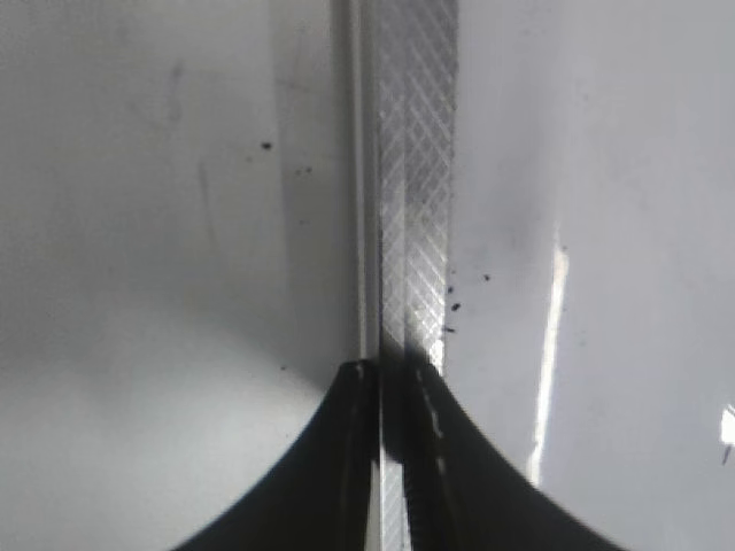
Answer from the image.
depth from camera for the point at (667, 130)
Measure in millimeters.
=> 124 millimeters
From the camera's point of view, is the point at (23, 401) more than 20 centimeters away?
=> no
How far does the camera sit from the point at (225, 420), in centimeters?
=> 12 centimeters
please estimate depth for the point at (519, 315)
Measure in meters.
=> 0.13 meters
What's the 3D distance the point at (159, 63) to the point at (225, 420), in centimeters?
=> 7 centimeters
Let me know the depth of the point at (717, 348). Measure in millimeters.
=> 150 millimeters
